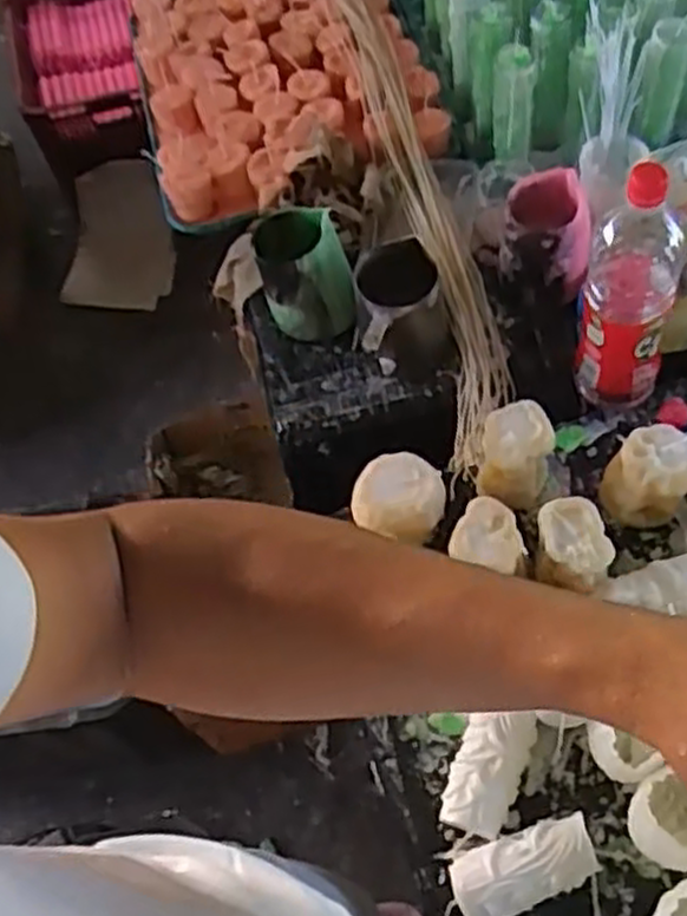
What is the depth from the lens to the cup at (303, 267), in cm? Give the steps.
Edges: (288, 207), (322, 342)
Actual span across the view ≈ 14.0 cm
Apparent span = √((322 − 288)² + (342 − 207)²) = 139 px
Focal length ≈ 900 px
Depth = focal length × actual span ÷ apparent span = 900 × 14.0 ÷ 139 = 90.6 cm
